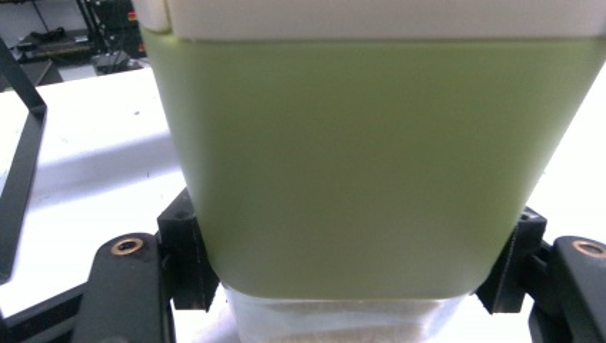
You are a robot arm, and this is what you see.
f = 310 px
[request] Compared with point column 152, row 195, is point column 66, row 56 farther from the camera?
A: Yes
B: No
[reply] A
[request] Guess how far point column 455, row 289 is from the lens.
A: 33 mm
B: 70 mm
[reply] B
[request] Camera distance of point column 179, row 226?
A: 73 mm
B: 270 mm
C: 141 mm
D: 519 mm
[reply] A
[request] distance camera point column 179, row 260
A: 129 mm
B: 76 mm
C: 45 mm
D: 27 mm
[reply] B
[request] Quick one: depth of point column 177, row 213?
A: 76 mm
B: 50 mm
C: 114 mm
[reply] A
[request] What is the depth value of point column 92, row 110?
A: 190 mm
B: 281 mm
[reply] B
